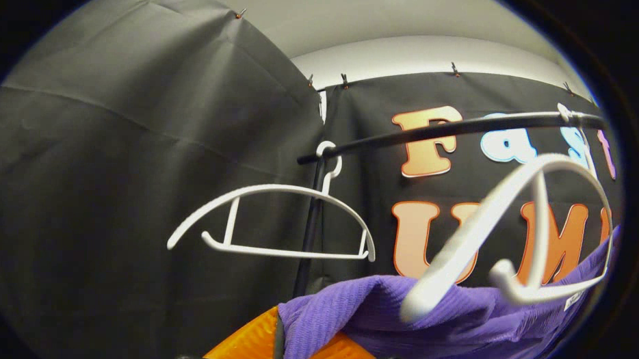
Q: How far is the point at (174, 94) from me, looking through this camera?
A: The point at (174, 94) sits about 34.1cm away.
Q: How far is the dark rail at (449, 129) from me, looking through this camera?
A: The dark rail at (449, 129) sits about 20.0cm away.
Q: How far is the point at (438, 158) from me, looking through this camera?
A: The point at (438, 158) sits about 66.5cm away.
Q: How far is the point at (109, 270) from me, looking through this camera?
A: The point at (109, 270) sits about 18.8cm away.
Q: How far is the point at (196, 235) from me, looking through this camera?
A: The point at (196, 235) sits about 36.0cm away.
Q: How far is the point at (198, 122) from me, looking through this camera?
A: The point at (198, 122) sits about 39.8cm away.
